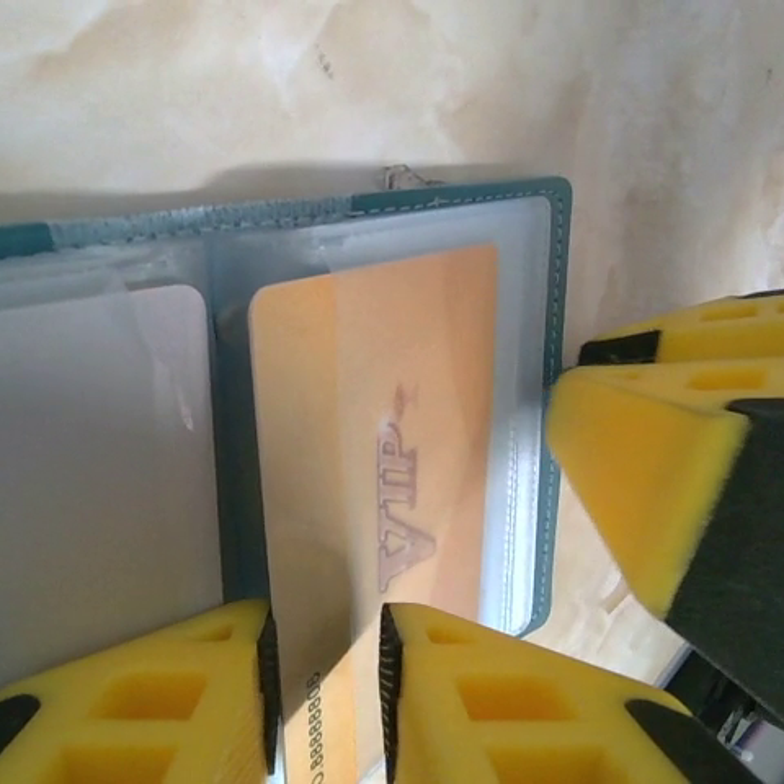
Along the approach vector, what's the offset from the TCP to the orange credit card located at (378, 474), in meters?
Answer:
Estimated 0.011 meters.
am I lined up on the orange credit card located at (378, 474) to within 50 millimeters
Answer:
yes
